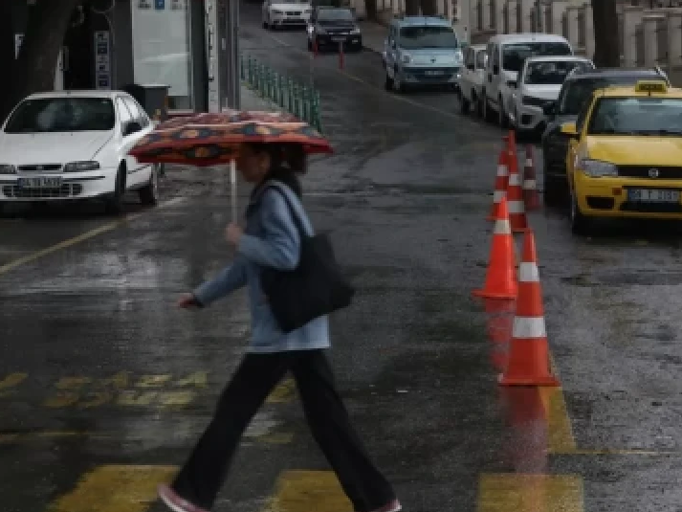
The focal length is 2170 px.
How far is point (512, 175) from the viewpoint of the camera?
23660mm

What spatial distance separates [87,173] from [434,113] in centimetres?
2701

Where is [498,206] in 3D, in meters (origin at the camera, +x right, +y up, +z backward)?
(1.31, 0.41, -18.06)

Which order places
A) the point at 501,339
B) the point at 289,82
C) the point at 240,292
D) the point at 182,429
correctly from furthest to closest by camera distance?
the point at 289,82, the point at 240,292, the point at 501,339, the point at 182,429

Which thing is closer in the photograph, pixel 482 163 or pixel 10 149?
pixel 10 149

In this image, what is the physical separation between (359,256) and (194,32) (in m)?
30.8

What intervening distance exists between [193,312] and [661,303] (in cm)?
373

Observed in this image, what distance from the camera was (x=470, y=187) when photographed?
30.9 meters

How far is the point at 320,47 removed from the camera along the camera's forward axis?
253ft

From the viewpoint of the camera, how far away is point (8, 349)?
1472cm

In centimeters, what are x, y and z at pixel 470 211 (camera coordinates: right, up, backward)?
(157, 54, -2656)

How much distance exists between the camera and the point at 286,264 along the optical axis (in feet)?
28.2

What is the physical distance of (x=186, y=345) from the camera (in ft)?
48.9

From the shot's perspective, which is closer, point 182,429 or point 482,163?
point 182,429

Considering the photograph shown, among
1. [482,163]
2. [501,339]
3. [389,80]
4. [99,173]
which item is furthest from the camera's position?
[389,80]

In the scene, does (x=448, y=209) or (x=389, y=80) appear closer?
(x=448, y=209)

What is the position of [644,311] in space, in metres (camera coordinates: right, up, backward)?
(2.33, -0.43, -16.80)

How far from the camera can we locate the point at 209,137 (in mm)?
8837

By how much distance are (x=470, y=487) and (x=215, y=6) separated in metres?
44.0

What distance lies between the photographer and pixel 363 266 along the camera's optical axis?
66.4 feet

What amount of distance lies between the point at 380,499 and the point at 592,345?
6.17 meters

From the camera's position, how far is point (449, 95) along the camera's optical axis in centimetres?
6090

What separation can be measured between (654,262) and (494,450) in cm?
1034
